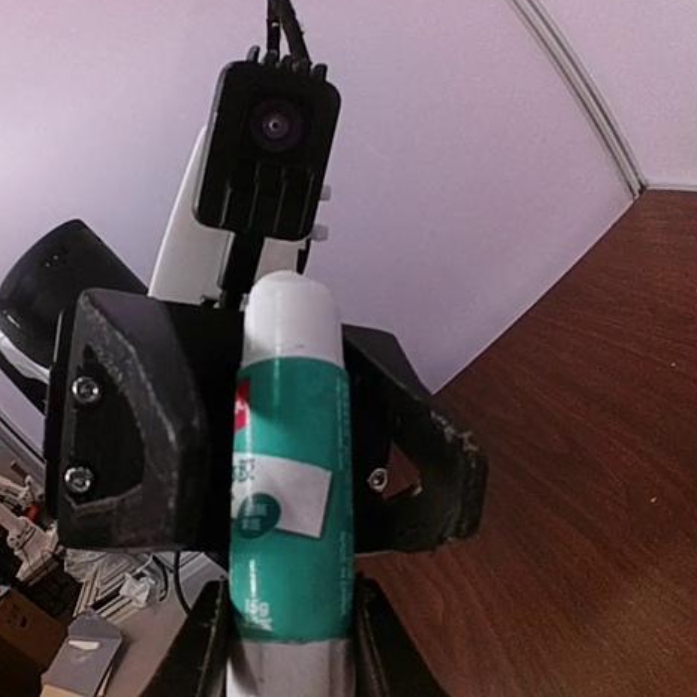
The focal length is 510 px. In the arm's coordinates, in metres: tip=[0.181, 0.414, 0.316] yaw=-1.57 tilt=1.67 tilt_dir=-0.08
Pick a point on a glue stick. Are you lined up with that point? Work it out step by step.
Glue stick: at (289, 488)
Spot straight below the gripper: below the picture
Gap right in the picture ≈ 0.019 m
Gap up in the picture ≈ 0.000 m
Picture right, in the arm's axes = (cos(yaw), sin(yaw)) = (cos(-1.57), sin(-1.57)) = (0.001, -1.000)
Picture up, in the arm's axes = (-sin(yaw), cos(yaw)) = (1.000, 0.001)
Move = gap right × picture right + gap up × picture up = 0.019 × (0.001, -1.000) + 0.000 × (1.000, 0.001) = (0.000, -0.019) m
New position = tip + move = (0.181, 0.414) + (0.000, -0.019) = (0.181, 0.395) m
Distance to move = √(0.000² + (-0.019)²) = 0.019 m
Lined up (within 0.02 m)? 0.019 < 0.02, so yes
